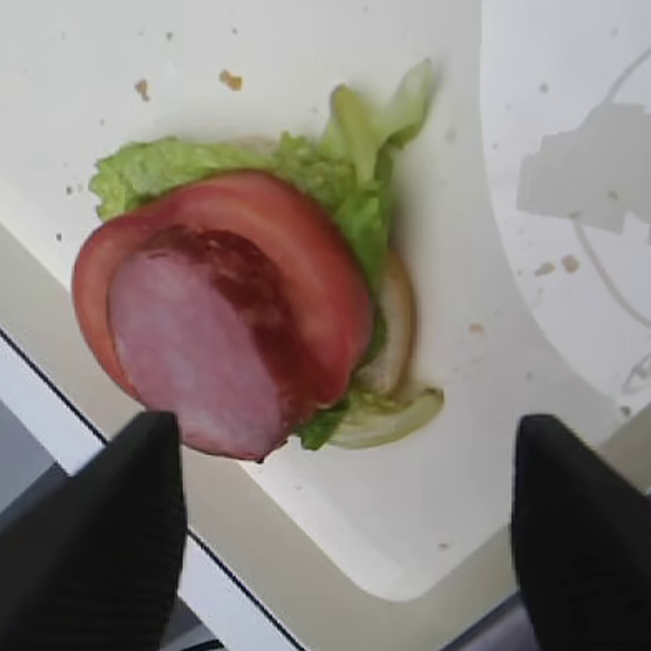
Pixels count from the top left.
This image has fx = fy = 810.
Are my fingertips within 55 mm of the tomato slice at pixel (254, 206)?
no

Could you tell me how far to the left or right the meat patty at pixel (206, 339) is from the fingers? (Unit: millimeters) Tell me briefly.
Looks like 33 mm to the left.

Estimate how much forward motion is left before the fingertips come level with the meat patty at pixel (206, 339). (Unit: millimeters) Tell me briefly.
Something like 71 mm.

